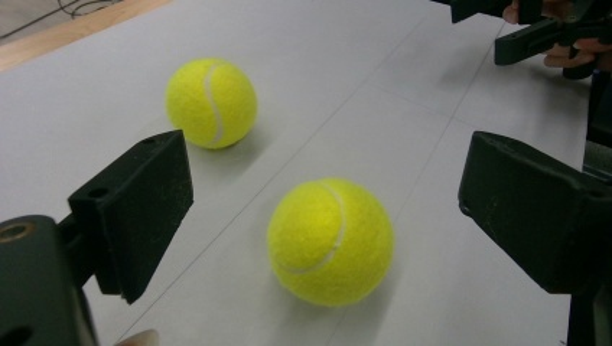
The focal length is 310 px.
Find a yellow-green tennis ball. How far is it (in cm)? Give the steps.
Position in the image: (211, 98)
Endpoints: (166, 103), (256, 103)
Apparent span = 256 − 166 = 90 px
Physical span ≈ 6.1 cm
Distance from the camera = focal length × physical span ÷ apparent span = 310 × 6.1 ÷ 90 = 21.0 cm
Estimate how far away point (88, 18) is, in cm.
43.1
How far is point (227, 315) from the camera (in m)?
0.169
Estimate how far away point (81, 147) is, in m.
0.245
